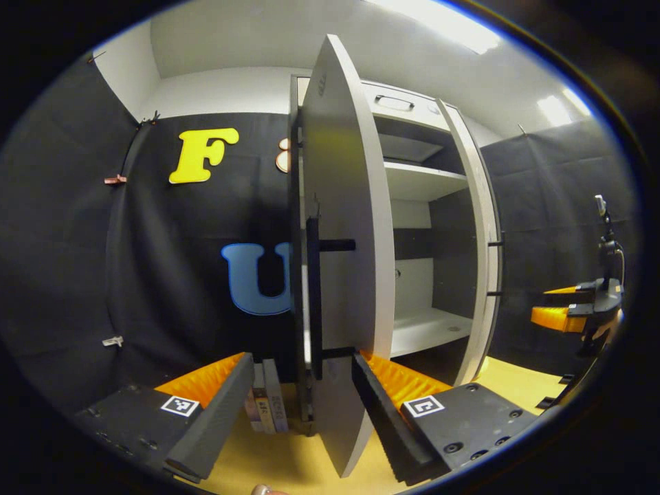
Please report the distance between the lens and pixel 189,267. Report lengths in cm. It's 68 centimeters away.
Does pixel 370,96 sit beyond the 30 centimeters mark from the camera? yes
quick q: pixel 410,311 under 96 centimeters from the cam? yes
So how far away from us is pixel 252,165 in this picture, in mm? Its depth is about 794 millimeters.
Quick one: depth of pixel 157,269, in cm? Around 62 centimeters.
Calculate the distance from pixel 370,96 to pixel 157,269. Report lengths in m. I'd say 0.94 meters.
